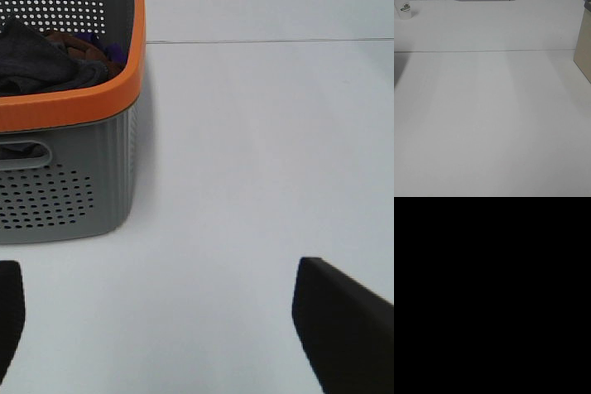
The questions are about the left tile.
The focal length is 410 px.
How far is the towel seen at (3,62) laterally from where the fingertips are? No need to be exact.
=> Left by 0.16 m.
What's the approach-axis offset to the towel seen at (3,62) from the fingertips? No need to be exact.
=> 0.36 m.
